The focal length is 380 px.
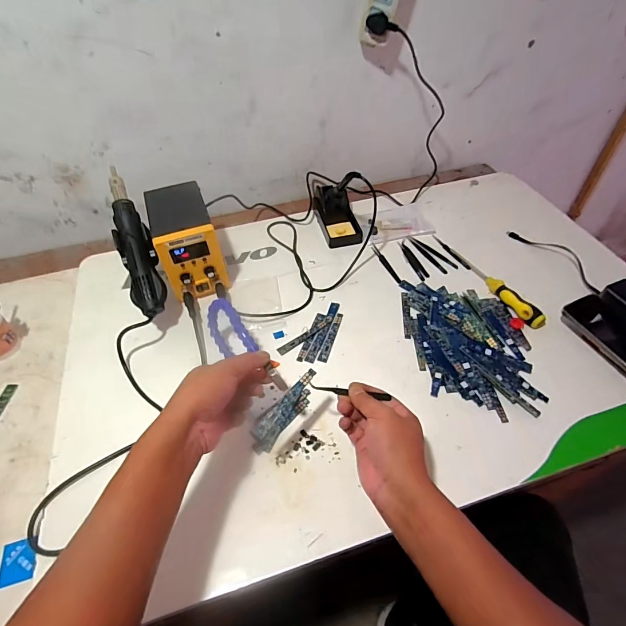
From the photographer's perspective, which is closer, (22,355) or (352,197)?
(22,355)

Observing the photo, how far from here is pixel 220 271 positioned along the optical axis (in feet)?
2.13

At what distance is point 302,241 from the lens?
759mm

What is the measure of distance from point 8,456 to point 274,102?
730mm

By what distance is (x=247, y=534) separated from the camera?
0.43 m

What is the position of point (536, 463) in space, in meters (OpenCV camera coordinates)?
(0.278, 0.188, 0.471)

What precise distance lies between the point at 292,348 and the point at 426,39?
65.6cm

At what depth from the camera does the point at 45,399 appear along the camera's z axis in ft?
1.84

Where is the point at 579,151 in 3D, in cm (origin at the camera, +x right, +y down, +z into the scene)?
(72.3, -43.6, 102.4)

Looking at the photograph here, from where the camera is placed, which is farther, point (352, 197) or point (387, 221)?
point (352, 197)

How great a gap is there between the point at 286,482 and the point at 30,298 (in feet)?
1.93

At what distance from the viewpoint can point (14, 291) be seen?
0.71 m

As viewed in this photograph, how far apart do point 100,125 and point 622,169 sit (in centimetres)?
141.5

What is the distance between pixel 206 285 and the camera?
0.66 m

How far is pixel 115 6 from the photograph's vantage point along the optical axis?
1.884 ft

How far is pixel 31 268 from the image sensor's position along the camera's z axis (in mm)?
798

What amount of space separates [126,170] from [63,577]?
683 millimetres

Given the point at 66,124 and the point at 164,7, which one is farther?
the point at 66,124

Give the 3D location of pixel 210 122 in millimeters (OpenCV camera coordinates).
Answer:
(-197, -364, 723)

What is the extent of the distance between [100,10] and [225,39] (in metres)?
0.19

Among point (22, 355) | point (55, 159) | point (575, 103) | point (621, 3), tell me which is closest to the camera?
point (22, 355)

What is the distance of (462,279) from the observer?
0.68m

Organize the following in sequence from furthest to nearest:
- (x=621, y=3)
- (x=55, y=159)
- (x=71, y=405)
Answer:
(x=621, y=3), (x=55, y=159), (x=71, y=405)
